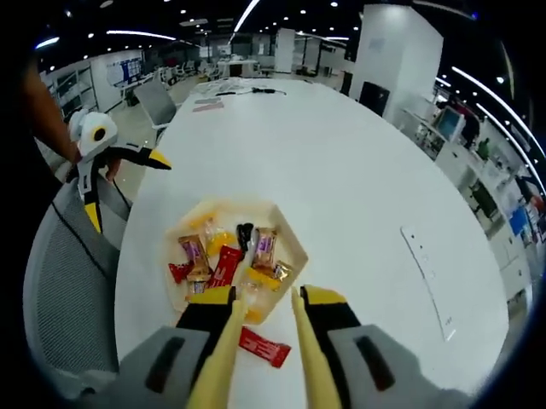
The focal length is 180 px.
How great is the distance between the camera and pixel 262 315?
7.43 inches

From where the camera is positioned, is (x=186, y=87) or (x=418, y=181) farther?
(x=186, y=87)

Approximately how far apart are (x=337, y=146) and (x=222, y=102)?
23.25 inches

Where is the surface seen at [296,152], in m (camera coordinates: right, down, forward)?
(0.074, -0.153, 0.471)

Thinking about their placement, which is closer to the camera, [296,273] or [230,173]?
[296,273]

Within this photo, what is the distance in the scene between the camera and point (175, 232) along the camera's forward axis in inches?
10.17

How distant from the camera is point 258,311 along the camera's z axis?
7.72 inches

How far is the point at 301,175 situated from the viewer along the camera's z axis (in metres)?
0.406

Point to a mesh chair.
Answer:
(60, 290)

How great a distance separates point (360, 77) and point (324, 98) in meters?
2.181

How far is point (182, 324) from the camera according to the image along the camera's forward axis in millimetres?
61

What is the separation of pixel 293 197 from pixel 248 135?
28.6cm

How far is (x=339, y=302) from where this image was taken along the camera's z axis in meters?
0.080

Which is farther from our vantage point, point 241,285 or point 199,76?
point 199,76

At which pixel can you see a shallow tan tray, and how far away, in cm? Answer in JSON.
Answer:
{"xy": [290, 244], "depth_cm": 26.8}

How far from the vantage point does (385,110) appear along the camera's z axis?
75.33 inches

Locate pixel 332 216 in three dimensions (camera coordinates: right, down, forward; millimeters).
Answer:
(122, 14, 335)

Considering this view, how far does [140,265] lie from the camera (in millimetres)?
238

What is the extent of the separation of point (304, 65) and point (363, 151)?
6.136 m
